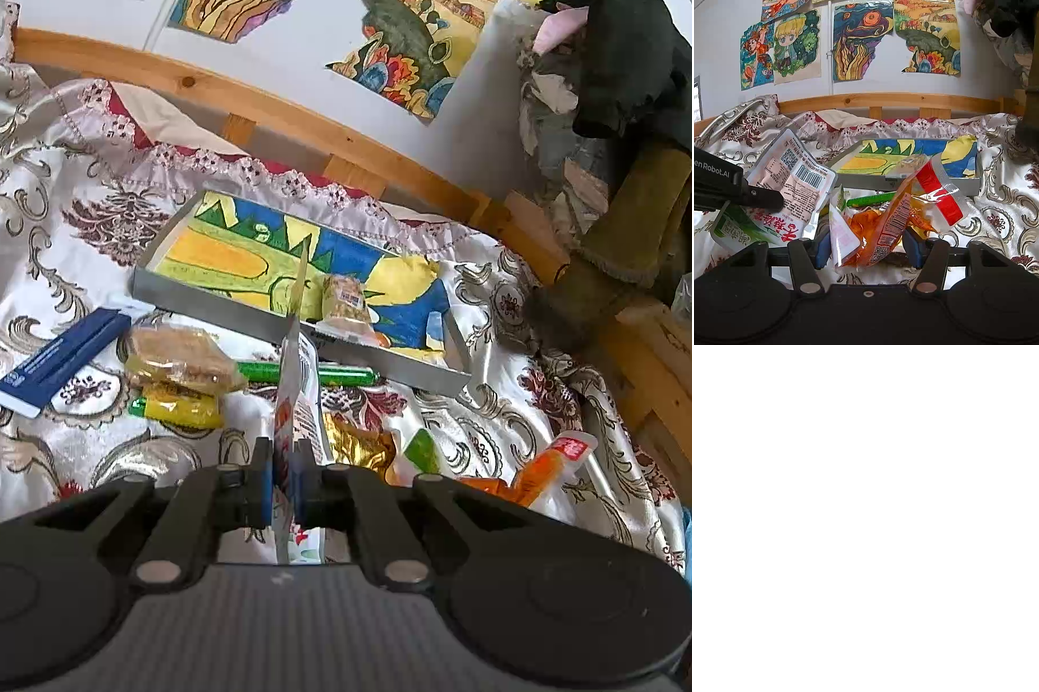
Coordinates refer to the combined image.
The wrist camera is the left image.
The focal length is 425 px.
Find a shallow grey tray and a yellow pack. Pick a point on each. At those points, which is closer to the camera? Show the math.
Shallow grey tray: pixel (223, 316), depth: about 39.0 cm
Yellow pack: pixel (180, 410), depth: about 26.2 cm
Depths: 26.2 < 39.0
Closer: yellow pack
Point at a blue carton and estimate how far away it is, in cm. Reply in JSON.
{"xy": [60, 363], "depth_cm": 26.7}
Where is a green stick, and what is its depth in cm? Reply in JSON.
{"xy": [337, 374], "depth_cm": 37.3}
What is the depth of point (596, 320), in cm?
45.9
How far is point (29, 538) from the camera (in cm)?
6.0
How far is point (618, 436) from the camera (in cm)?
35.0
